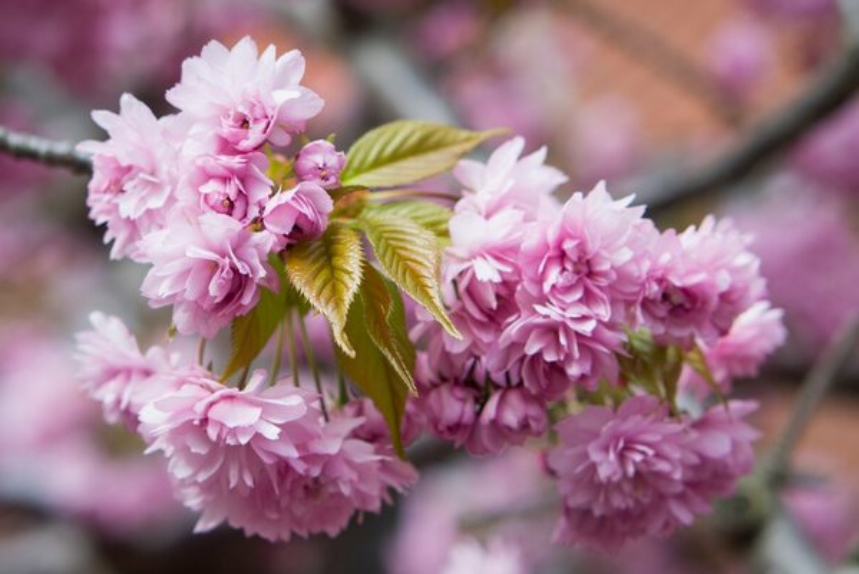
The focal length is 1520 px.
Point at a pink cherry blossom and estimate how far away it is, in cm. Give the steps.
Position in the image: (228, 441)
Endpoints: (149, 451), (317, 412)
Apparent span = √((317 - 149)² + (451 - 412)²) = 172 px
True span ≈ 4.9 cm
Distance from the camera = focal length × true span / apparent span = 1520 × 4.9 / 172 = 43.3 cm
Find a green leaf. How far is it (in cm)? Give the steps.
Position in the image: (407, 152)
Endpoints: (343, 168), (504, 131)
Apparent span = √((504 - 343)² + (168 - 131)²) = 165 px
True span ≈ 5.2 cm
Distance from the camera = focal length × true span / apparent span = 1520 × 5.2 / 165 = 47.9 cm
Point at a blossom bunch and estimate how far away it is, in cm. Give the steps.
Position in the image: (469, 347)
Endpoints: (91, 215), (750, 405)
Apparent span = √((750 - 91)² + (405 - 215)²) = 686 px
True span ≈ 20.0 cm
Distance from the camera = focal length × true span / apparent span = 1520 × 20.0 / 686 = 44.3 cm
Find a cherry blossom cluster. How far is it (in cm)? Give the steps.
Position in the image: (217, 279)
Endpoints: (187, 63), (268, 537)
Apparent span = √((268 - 187)² + (537 - 63)²) = 481 px
True span ≈ 13.6 cm
Distance from the camera = focal length × true span / apparent span = 1520 × 13.6 / 481 = 43.0 cm
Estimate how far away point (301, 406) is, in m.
0.429
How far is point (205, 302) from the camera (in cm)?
42.1
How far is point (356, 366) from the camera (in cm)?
43.6
